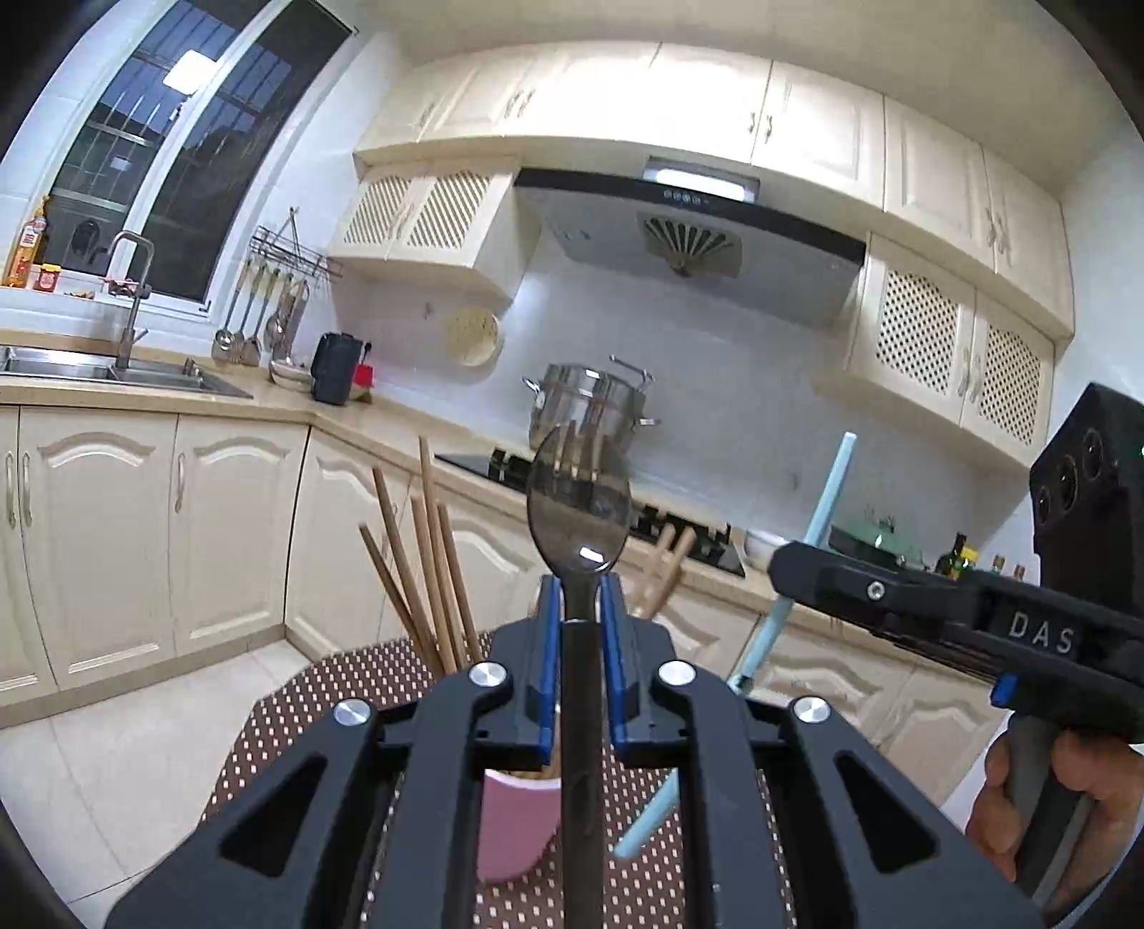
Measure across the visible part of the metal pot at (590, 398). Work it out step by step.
True span ≈ 28.8 cm
Edges: (531, 413), (644, 400)
Span in pixels = sqrt((644 - 531)^2 + (413 - 400)^2) = 114 px
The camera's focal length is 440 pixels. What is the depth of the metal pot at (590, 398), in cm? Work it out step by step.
Distance from the camera = focal length * true span / span in pixels = 440 * 28.8 / 114 = 111.2 cm
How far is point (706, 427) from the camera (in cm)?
131.4
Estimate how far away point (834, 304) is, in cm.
98.2
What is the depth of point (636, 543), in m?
0.847
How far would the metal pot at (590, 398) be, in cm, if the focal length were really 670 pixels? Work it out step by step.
Distance from the camera = focal length * true span / span in pixels = 670 * 28.8 / 114 = 169.3 cm
